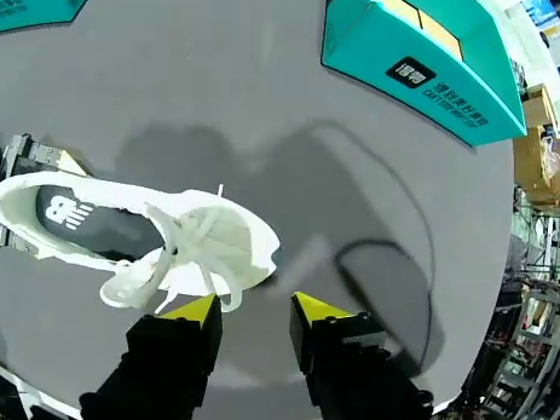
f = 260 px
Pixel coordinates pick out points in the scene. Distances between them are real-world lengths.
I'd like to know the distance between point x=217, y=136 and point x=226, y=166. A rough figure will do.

Approximately 4 centimetres

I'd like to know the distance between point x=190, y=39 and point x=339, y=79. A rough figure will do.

Approximately 21 centimetres

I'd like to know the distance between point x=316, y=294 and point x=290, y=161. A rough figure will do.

Approximately 17 centimetres

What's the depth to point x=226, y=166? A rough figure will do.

Approximately 29 centimetres

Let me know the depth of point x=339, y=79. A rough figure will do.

Approximately 33 centimetres

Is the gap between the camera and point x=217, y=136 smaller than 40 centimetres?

Yes

